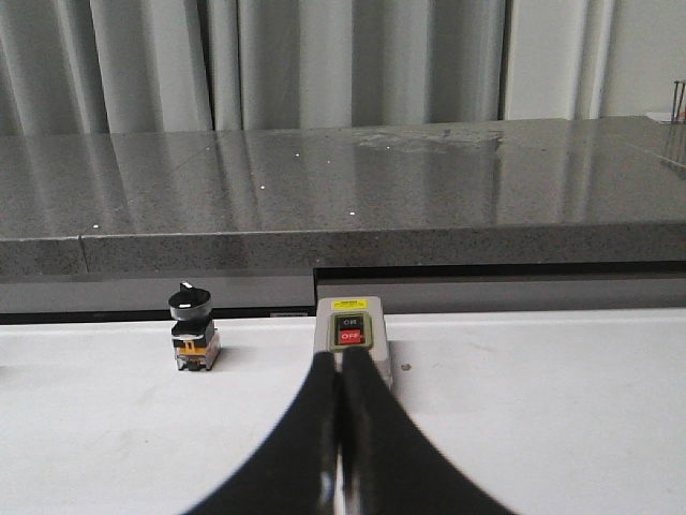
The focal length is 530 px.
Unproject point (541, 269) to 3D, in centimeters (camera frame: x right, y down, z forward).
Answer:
(20.3, 2.5, 53.2)

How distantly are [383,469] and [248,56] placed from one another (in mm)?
1059

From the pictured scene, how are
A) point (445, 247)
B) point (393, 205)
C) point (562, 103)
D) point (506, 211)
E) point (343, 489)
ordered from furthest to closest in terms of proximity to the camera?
point (562, 103)
point (393, 205)
point (506, 211)
point (445, 247)
point (343, 489)

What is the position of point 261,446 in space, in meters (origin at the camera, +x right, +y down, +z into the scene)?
(-0.011, 0.029, 0.076)

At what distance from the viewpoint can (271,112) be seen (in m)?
1.107

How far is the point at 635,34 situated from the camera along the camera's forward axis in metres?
1.015

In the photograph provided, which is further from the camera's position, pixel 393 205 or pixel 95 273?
pixel 393 205

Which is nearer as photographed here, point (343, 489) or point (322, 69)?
point (343, 489)

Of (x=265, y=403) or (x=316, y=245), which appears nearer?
(x=265, y=403)

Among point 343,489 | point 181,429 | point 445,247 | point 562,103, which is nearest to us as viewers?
point 343,489

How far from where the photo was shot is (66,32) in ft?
3.388

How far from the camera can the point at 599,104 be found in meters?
1.052

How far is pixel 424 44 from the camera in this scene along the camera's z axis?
1045 millimetres

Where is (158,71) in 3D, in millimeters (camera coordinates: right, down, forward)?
(-363, -348, 1065)

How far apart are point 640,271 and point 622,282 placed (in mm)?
20

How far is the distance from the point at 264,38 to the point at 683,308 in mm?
848

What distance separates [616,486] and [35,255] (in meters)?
0.522

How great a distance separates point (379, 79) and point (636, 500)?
946mm

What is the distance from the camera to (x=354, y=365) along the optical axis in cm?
10.2

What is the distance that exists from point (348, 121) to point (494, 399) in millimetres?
792

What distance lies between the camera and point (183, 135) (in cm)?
103.8

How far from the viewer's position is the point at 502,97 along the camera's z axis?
110.7 centimetres

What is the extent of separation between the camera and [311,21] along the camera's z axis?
106.5 cm
